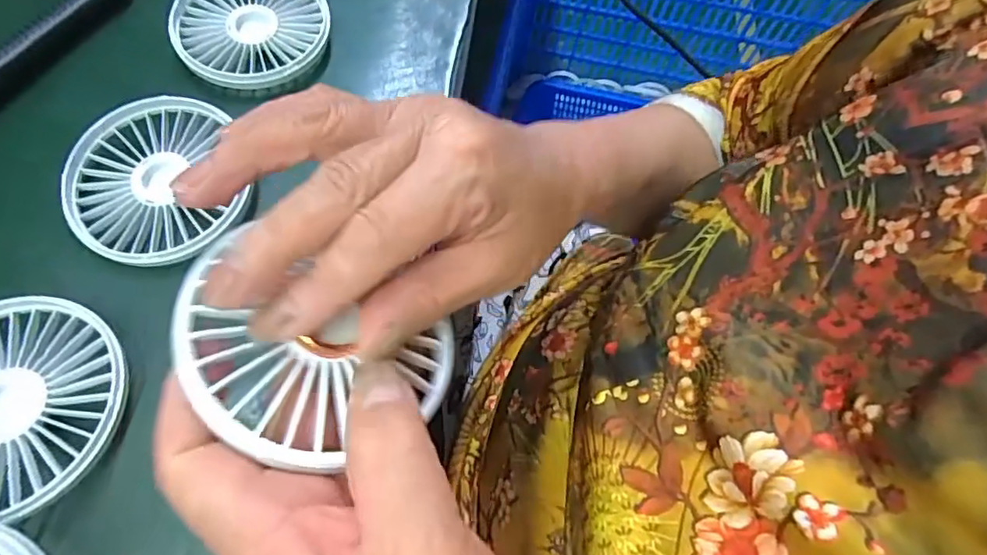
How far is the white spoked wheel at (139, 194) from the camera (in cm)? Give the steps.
Opposite edges: (60, 191), (253, 192)
Actual size: about 9.5 cm
Apparent size = sqrt((253 - 60)^2 + (192 - 191)^2) = 193 px
Focal length: about 580 px
Depth = focal length * actual size / apparent size = 580 * 9.5 / 193 = 28.5 cm
